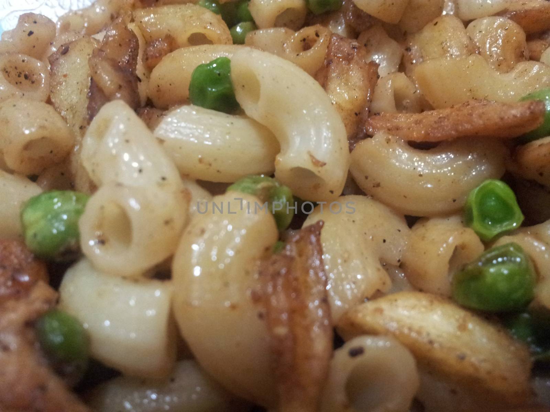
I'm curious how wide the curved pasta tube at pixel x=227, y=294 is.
Looks like 0.9 cm.
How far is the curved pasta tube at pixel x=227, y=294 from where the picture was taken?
About 8.1 cm from the camera.
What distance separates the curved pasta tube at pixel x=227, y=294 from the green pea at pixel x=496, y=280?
I'd say 3.1 cm.
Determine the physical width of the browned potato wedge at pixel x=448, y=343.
Close to 0.7 cm.
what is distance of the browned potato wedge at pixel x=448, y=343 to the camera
Approximately 8.4 cm.
